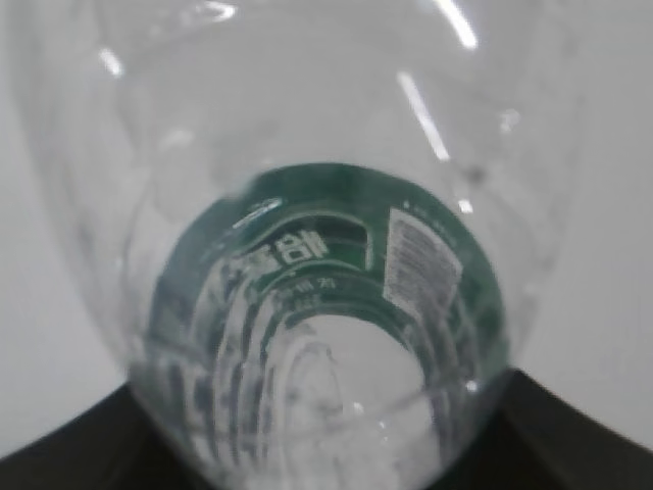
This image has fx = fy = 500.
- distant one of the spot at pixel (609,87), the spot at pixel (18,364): the spot at pixel (609,87)
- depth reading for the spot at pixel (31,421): 26.2 centimeters
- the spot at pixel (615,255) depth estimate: 30.8 centimeters
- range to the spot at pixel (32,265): 32.0 centimeters
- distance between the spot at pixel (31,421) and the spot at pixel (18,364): 3.1 centimeters
